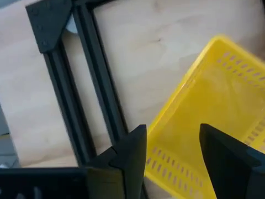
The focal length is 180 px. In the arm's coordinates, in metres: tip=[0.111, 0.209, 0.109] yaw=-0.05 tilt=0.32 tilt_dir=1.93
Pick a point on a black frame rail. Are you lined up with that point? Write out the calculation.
Black frame rail: at (69, 111)
Spot straight below the gripper: (177, 111)
Offset right in the picture ≈ -0.140 m
Offset up in the picture ≈ 0.000 m
Picture right, in the arm's axes = (cos(yaw), sin(yaw)) = (cos(-0.05), sin(-0.05)) = (0.999, -0.050)
Picture up, in the arm's axes = (-sin(yaw), cos(yaw)) = (0.050, 0.999)
Move = offset right * picture right + offset up * picture up = -0.140 * (0.999, -0.050) + 0.000 * (0.050, 0.999) = (-0.140, 0.007) m
New position = tip + move = (0.111, 0.209) + (-0.140, 0.007) = (-0.029, 0.216) m
Length of the move = sqrt((-0.140)^2 + 0.007^2) = 0.140 m
Lined up (within 0.02 m)? 0.140 >= 0.02, so no
